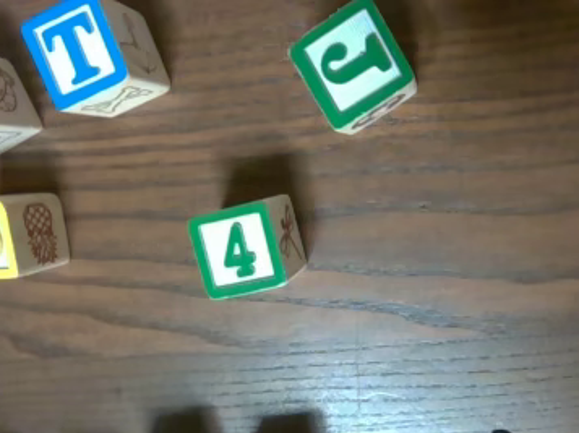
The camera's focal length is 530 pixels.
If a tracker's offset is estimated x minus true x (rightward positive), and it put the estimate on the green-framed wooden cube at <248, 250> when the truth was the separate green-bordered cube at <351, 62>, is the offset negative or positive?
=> negative
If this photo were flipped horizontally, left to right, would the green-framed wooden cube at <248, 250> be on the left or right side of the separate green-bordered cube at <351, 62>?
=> right
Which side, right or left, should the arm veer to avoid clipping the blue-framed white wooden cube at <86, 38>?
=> right
